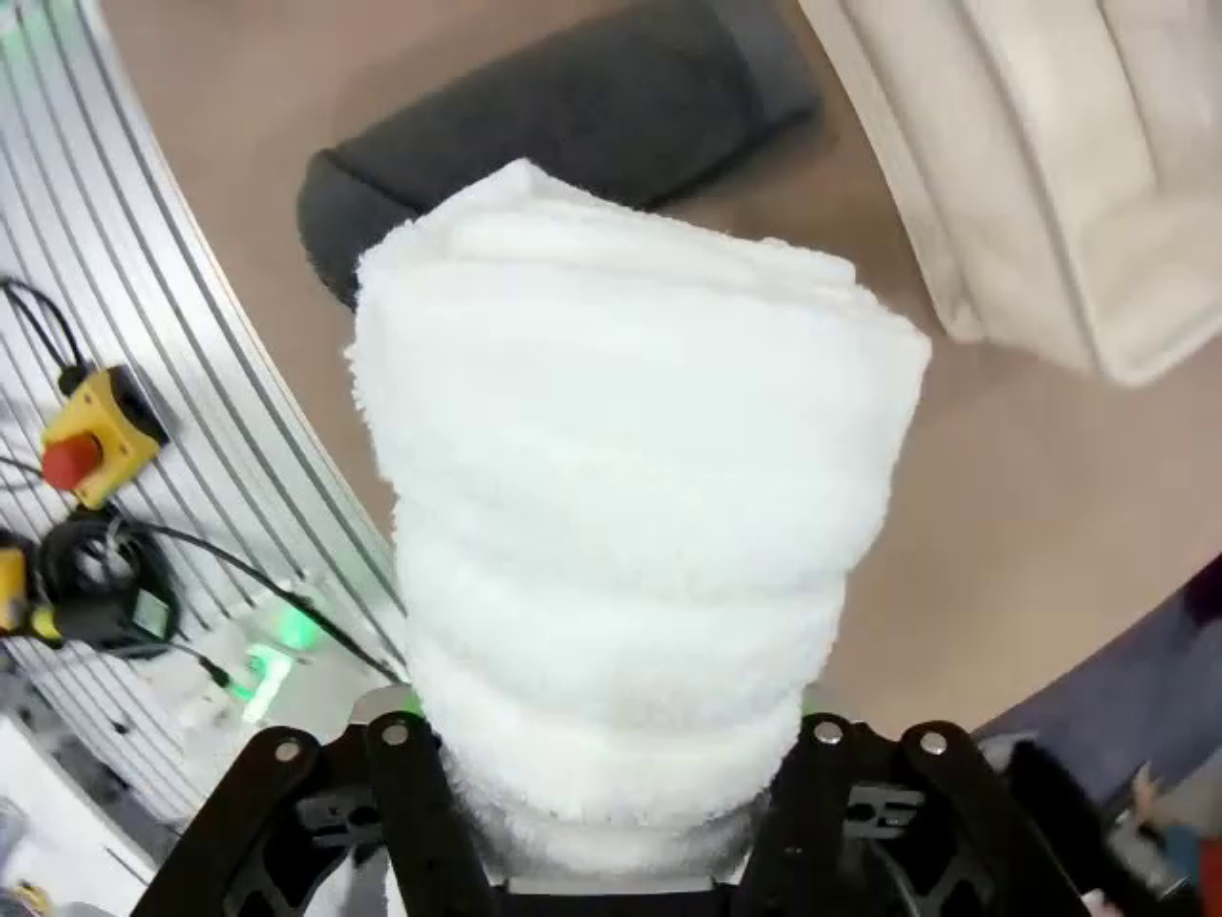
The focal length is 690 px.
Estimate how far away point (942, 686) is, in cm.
42.3
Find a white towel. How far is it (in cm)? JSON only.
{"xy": [613, 497], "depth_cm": 7.4}
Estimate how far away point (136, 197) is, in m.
0.407
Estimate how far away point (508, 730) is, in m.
0.088
